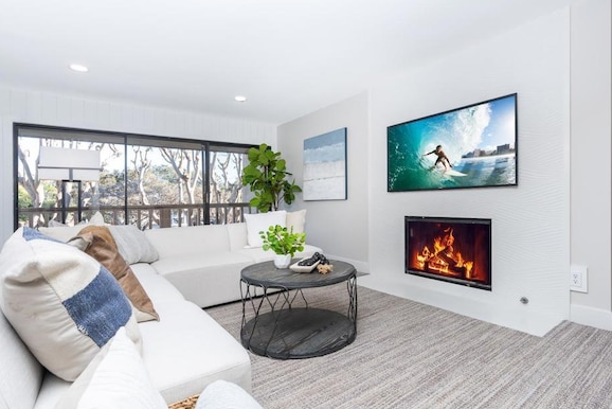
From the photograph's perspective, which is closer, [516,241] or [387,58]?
[516,241]

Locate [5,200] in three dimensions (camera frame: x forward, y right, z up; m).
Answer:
(3.97, -3.60, 0.05)

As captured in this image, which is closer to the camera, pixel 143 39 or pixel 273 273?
pixel 273 273

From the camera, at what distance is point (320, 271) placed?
2.28m

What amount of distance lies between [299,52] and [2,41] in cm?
251

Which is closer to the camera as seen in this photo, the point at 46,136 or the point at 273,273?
the point at 273,273

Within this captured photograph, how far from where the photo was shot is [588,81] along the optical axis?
2.21 meters

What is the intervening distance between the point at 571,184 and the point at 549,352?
1172 mm

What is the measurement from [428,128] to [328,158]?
1782mm

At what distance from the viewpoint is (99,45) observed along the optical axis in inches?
112

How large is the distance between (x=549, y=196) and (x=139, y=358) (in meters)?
2.78

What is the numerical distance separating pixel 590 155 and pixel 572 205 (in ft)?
1.17

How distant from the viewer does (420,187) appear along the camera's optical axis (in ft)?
10.7

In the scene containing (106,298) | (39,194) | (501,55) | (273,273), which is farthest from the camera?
(39,194)

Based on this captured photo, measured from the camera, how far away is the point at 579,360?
1.79m

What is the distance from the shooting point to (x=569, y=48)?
2.30 meters

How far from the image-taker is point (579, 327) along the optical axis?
220cm

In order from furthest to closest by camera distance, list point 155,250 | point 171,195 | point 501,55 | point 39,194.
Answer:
point 171,195 → point 39,194 → point 155,250 → point 501,55

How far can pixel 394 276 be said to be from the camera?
3568mm

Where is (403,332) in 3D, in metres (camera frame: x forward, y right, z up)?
(2.38, 0.72, -0.93)

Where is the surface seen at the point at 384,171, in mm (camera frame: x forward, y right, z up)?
(3697, 902, 383)

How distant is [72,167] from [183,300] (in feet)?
8.63

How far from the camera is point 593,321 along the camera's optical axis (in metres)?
2.21
